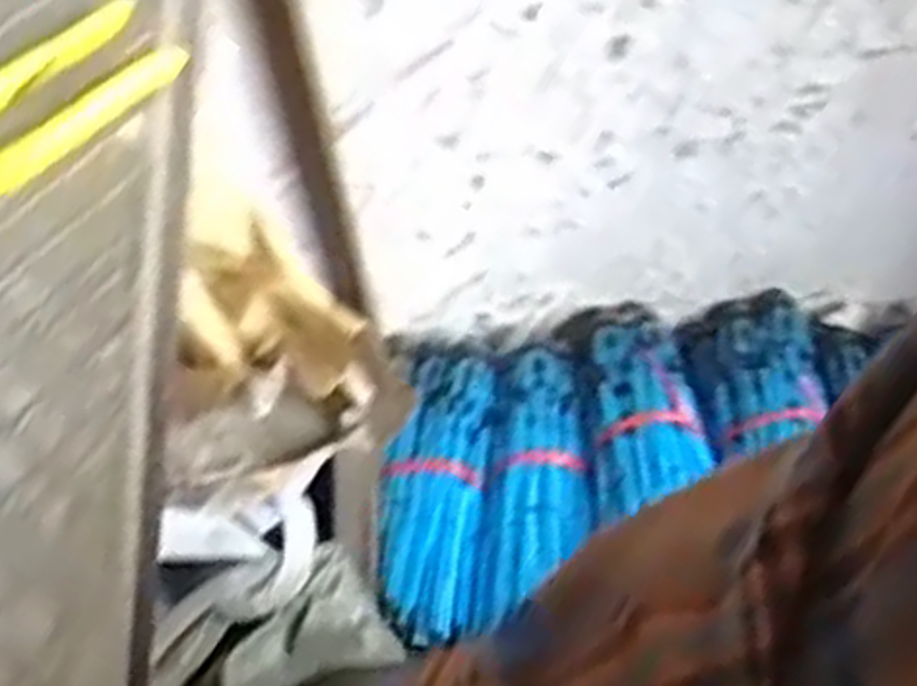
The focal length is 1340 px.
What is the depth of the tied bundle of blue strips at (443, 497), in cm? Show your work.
Opposite edges: (455, 344), (411, 646)
Real size ~ 27.3 cm
Size in the image = sqrt((455 - 411)**2 + (646 - 344)**2) = 305 px
Depth = focal length * real size / size in the image = 1340 * 27.3 / 305 = 119.9 cm
